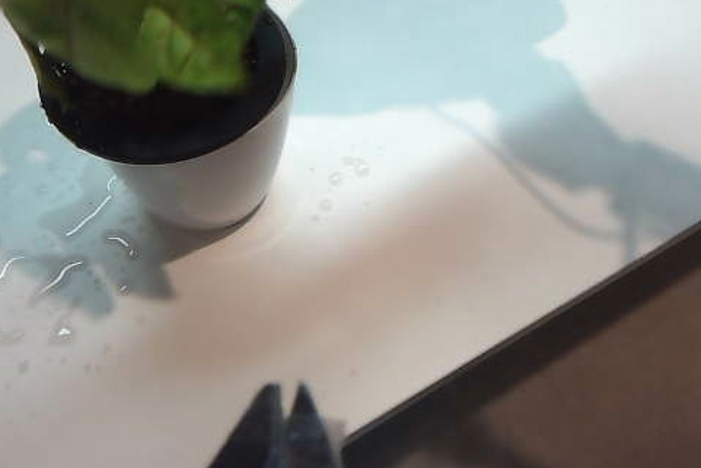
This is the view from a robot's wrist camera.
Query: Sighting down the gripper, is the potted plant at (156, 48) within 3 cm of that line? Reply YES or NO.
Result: NO
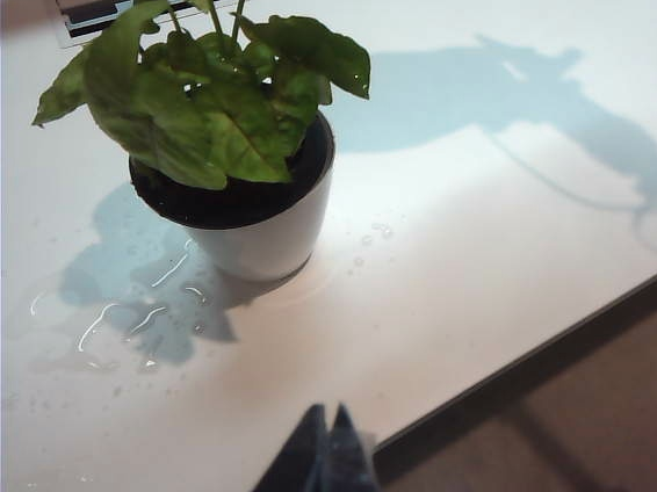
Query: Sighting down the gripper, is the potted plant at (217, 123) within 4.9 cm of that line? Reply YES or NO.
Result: NO
